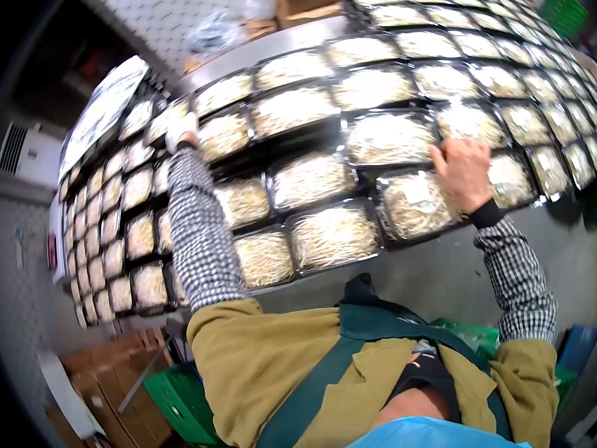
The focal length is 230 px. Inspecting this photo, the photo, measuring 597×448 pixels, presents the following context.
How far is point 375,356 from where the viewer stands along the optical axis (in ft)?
0.67

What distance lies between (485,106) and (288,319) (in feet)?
1.89

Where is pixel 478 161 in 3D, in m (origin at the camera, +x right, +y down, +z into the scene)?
(0.275, -0.100, 0.268)

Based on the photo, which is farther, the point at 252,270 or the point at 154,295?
the point at 154,295

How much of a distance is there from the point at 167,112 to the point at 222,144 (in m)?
0.28

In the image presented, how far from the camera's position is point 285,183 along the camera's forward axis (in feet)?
1.55

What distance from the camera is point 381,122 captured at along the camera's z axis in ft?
1.26

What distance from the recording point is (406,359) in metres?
0.20

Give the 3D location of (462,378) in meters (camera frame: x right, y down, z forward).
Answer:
(0.160, 0.160, 0.149)

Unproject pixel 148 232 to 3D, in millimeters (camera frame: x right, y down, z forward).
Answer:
(-428, 23, 551)

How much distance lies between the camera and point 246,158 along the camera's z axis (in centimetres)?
52.1

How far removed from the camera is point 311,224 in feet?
1.49

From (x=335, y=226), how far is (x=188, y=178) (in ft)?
0.92

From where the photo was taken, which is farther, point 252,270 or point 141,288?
point 141,288

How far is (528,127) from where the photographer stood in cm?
28.9

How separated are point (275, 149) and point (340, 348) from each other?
1.359 feet

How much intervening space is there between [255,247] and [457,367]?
412mm

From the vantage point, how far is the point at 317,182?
0.46 m

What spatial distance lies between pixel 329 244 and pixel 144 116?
680mm

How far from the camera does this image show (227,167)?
52.1 centimetres
